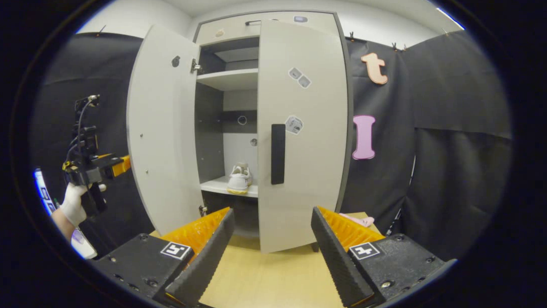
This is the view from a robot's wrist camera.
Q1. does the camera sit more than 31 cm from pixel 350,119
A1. Yes.

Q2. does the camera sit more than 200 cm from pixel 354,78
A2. No.

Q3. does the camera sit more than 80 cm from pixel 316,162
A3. No.

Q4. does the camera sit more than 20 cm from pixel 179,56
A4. Yes.

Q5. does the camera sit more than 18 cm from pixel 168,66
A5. Yes.

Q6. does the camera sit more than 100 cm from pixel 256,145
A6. No.

